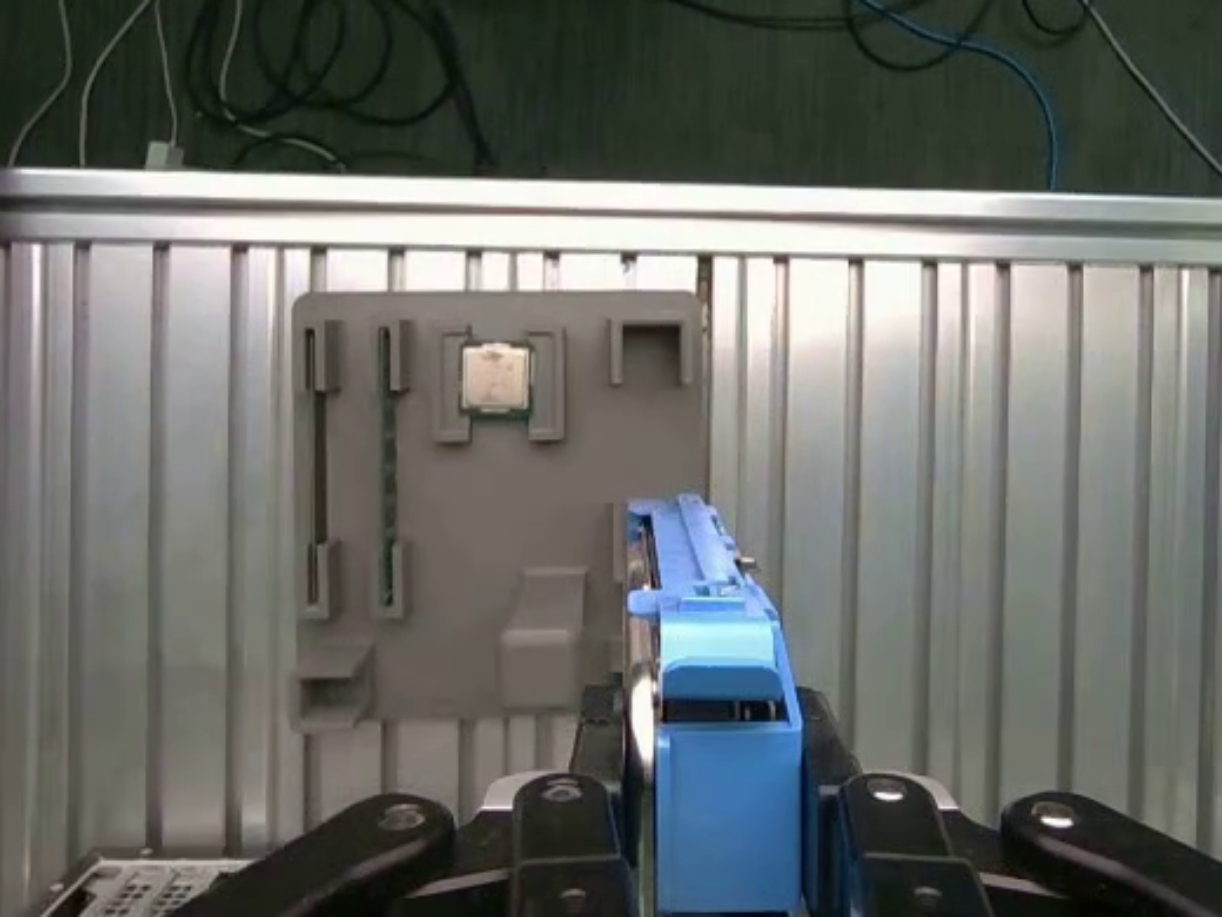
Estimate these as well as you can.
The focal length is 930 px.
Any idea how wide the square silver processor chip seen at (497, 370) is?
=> 3.4 centimetres
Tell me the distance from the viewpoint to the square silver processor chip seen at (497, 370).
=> 46.1 centimetres
